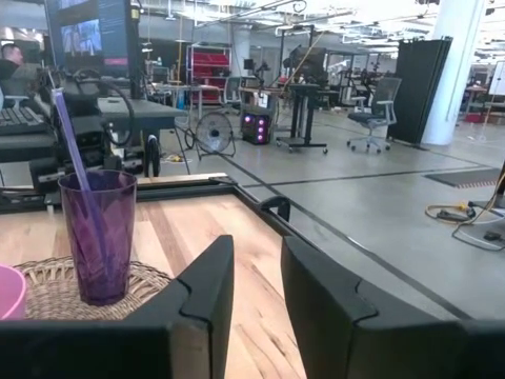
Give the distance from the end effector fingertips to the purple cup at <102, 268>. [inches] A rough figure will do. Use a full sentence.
Measured at the fingertips, my distance to the purple cup at <102, 268> is 13 in.

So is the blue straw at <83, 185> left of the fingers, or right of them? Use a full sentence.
Relative to the gripper, the blue straw at <83, 185> is on the left.

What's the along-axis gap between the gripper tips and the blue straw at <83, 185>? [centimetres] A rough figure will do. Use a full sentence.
The along-axis distance from the fingertips to the blue straw at <83, 185> works out to 25 cm.

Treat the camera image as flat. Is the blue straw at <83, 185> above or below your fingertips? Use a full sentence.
In the camera image, the blue straw at <83, 185> is above the fingertips.

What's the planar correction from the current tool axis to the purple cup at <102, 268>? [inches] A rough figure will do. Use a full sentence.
In the end effector's frame, pointing the fingers straight at the purple cup at <102, 268> calls for a shift of 6 in to the left and 7 in down.

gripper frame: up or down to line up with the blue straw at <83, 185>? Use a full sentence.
For pointing at the blue straw at <83, 185>, the required vertical shift in the gripper's own frame is down.

